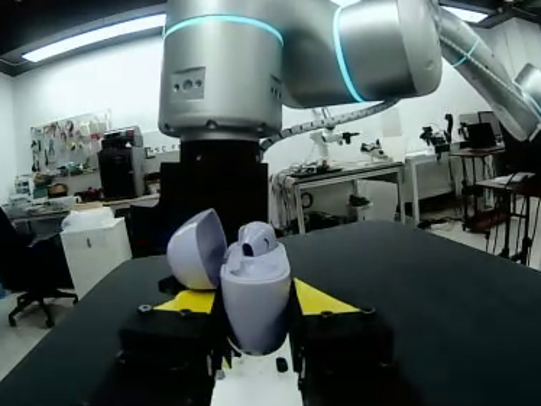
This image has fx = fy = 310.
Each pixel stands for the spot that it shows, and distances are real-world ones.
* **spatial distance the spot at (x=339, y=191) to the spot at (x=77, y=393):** 3233 mm
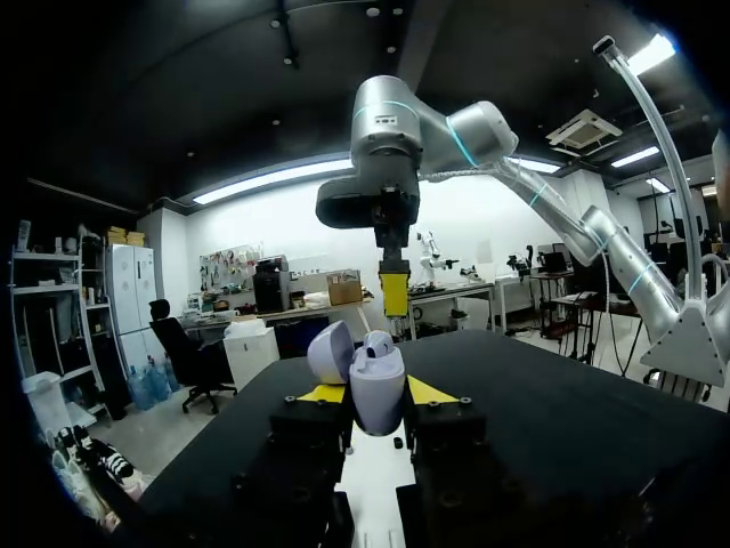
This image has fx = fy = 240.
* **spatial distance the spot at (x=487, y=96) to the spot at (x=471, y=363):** 3565 mm
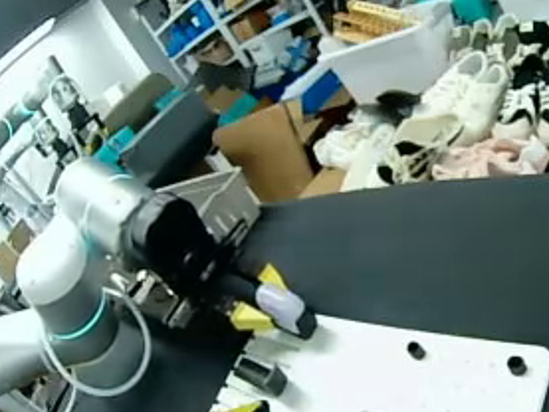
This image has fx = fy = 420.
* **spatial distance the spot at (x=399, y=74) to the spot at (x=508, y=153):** 615 mm
